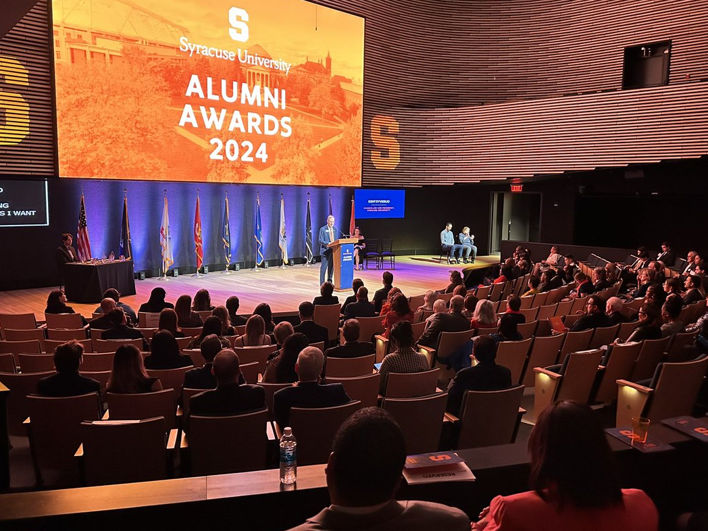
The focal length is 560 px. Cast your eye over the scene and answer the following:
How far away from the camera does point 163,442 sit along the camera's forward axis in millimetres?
3018

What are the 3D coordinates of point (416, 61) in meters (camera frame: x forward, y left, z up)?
(17.48, -1.98, 6.47)

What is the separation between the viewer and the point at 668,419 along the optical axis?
289 cm

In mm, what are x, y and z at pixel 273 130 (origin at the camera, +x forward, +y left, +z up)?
(13254, 1918, 3248)

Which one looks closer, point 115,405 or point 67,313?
point 115,405

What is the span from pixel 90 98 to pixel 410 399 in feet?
32.0

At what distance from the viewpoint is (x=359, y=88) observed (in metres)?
15.2

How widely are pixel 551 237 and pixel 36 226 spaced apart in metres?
14.3

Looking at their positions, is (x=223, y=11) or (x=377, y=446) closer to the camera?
(x=377, y=446)

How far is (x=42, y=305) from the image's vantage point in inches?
396

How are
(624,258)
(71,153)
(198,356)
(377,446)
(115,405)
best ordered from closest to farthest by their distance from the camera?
(377,446), (115,405), (198,356), (71,153), (624,258)

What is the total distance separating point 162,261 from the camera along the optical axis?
45.1 ft

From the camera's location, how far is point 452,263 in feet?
58.0

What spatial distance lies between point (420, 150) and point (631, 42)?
6510mm

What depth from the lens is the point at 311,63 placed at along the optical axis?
1370 cm

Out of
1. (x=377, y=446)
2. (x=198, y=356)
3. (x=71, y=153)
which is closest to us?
(x=377, y=446)

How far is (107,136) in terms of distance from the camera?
10766 millimetres

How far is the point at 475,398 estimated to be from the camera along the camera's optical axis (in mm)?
3557

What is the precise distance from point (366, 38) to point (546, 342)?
43.1 feet

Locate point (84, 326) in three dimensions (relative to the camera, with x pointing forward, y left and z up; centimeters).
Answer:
(731, 354, -80)

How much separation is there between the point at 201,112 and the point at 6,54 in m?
3.63

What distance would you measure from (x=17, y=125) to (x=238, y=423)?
990 centimetres

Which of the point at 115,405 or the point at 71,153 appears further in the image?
the point at 71,153
